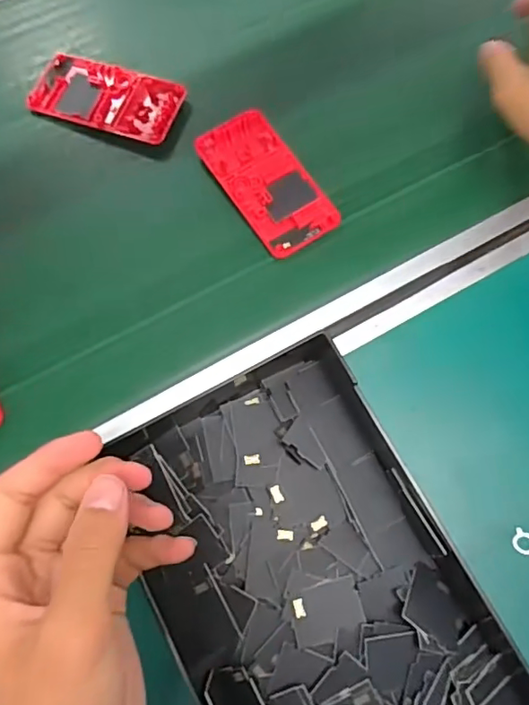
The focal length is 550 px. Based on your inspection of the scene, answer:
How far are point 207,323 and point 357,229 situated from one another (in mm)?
135

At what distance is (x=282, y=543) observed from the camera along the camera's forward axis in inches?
13.05

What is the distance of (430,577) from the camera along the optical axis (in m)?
0.333

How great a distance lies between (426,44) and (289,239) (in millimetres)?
283

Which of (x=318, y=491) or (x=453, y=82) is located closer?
(x=318, y=491)

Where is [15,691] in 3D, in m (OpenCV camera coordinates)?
(-0.091, 0.124, 0.201)

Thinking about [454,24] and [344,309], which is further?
[454,24]

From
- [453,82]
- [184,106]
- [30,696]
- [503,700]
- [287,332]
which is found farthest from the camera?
[453,82]

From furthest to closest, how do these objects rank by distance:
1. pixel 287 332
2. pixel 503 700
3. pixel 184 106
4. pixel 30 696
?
pixel 184 106, pixel 287 332, pixel 503 700, pixel 30 696

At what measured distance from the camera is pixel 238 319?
1.366ft

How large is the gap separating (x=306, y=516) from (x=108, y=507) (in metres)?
0.143

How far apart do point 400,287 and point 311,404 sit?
12.3 cm

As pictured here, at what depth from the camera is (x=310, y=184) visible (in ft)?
1.400

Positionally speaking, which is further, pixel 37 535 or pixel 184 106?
pixel 184 106

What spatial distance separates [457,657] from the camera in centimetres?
30.8

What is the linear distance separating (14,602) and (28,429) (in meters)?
0.178

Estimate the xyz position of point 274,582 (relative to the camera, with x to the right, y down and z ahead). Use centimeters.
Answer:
(0.6, 13.5, 32.3)

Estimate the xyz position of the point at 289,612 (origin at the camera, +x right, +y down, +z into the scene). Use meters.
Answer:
(0.014, 0.150, 0.318)

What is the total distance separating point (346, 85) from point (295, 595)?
0.466 m

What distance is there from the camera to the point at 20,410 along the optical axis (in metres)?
0.376

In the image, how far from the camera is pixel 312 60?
54.6 cm

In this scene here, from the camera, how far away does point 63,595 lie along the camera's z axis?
21.2cm

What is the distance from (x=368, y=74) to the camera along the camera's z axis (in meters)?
0.542
